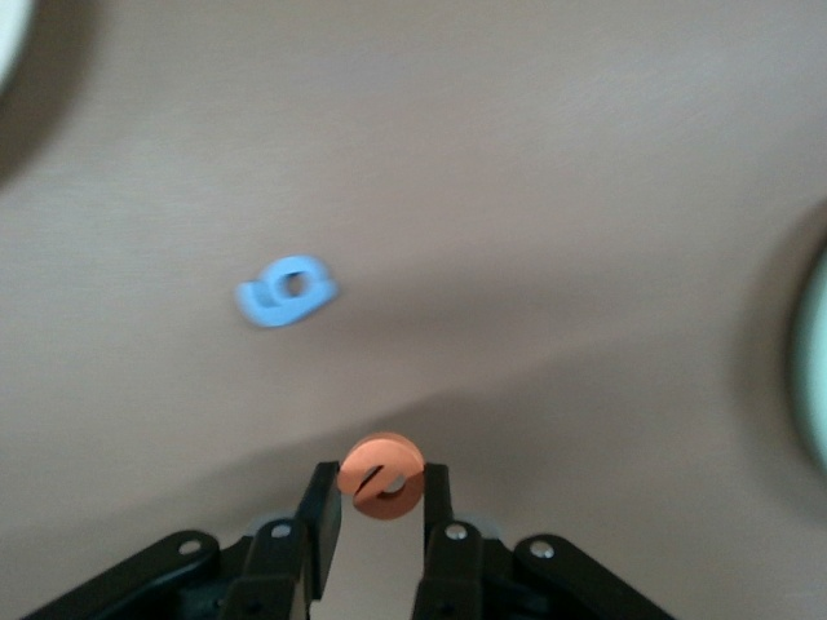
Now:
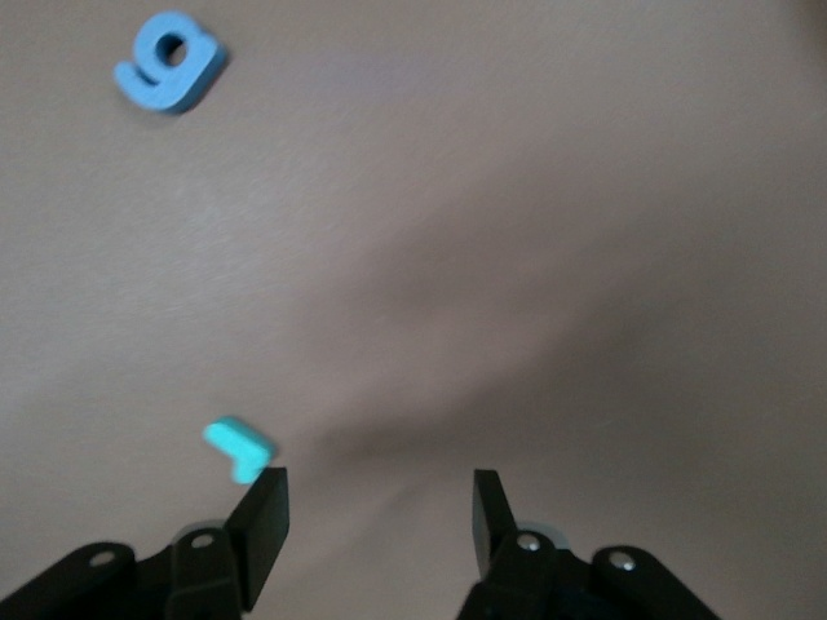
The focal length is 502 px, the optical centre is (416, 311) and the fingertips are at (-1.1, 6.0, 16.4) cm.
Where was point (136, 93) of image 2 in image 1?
[254, 310]
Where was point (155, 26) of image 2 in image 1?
[285, 265]
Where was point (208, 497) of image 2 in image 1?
out of view
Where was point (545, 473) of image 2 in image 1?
out of view
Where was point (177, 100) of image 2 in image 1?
[287, 320]
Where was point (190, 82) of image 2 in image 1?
[302, 310]
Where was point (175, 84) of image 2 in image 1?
[289, 310]
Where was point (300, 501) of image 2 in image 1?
out of view
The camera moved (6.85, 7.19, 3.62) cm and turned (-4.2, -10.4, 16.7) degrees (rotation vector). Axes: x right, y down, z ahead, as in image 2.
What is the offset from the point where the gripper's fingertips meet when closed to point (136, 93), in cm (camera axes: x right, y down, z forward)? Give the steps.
In image 1: (254, 310)
Lens distortion: small
Without the rotation = (254, 310) rotated by (4.2, 10.4, -16.7) degrees = (350, 306)
Parallax in x = 350 - 136 = 214 px
Pixels from centre = 350 - 416 = -66 px
Depth = (focal length * move right - pixels from centre * move ahead) / parallax = (502 * 6.85 - (-66) * 3.62) / 214 = (3438.7 - (-238.92)) / 214 = 3677.62 / 214 = 17.2 cm
Right of the camera ~ -9.7 cm
Down from the camera ~ -7.6 cm
Offset = (right, down, depth) - fingertips = (-9.7, -7.6, 17.2) - (-1.1, 6.0, 16.4) = (-8.6, -13.6, 0.8) cm
If I closed now, would that point be between the fingertips? no
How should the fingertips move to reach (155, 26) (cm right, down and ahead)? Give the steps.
In image 1: (285, 265)
Lens distortion: small
Without the rotation = (285, 265) rotated by (4.2, 10.4, -16.7) degrees = (364, 256)
Parallax in y = 256 - 26 = 230 px
Pixels from centre = 256 - 311 = -55 px
Depth = (focal length * move down - pixels from centre * move ahead) / parallax = (502 * 7.19 - (-55) * 3.62) / 230 = (3609.38 - (-199.1)) / 230 = 3808.48 / 230 = 16.6 cm
Right of the camera ~ -8.8 cm
Down from the camera ~ -9.6 cm
Offset = (right, down, depth) - fingertips = (-8.8, -9.6, 16.6) - (-1.1, 6.0, 16.4) = (-7.7, -15.6, 0.2) cm
If I closed now, would that point be between the fingertips? no
